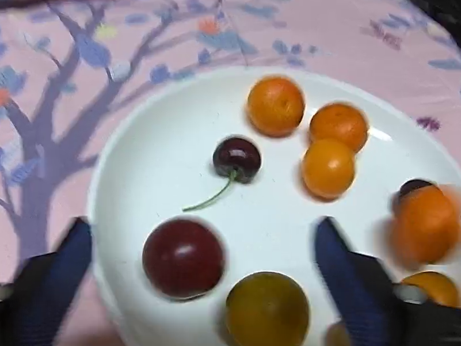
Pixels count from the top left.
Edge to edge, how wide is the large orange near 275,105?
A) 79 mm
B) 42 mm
B
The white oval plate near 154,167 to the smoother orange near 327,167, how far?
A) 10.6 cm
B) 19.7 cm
A
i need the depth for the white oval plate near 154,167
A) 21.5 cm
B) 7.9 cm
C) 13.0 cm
A
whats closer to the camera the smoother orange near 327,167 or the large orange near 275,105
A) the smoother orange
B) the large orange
A
